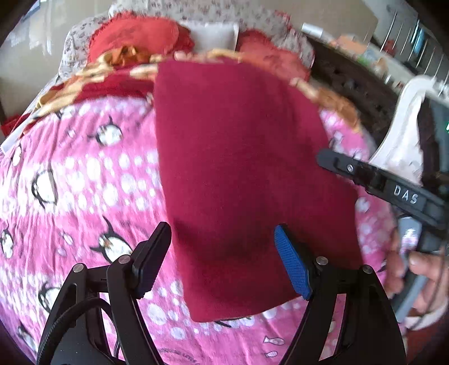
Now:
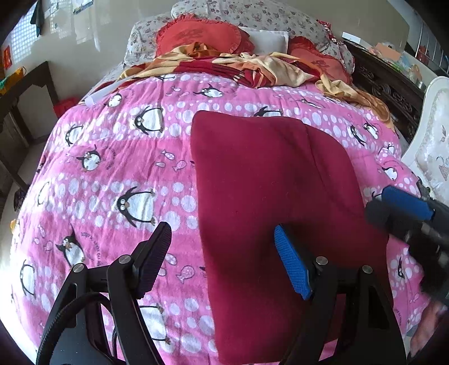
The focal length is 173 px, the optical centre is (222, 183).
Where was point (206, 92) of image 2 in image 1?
[102, 133]
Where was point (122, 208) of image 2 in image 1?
[45, 305]
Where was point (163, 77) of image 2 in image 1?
[61, 113]
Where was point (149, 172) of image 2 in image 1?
[54, 264]
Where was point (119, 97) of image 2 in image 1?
[20, 151]
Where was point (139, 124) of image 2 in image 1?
[36, 193]
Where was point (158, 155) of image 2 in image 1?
[57, 239]
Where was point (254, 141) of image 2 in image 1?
hidden
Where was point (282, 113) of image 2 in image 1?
hidden
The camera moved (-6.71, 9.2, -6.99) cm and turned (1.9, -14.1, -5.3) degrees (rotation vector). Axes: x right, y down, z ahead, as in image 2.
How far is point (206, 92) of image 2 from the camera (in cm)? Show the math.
Same point in image 1: (102, 133)
Lens distortion: too large to triangulate
Estimated depth ≈ 26.9 cm
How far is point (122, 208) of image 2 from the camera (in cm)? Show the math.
Same point in image 1: (45, 305)
Lens distortion: too large to triangulate
Estimated depth ≈ 18.4 cm
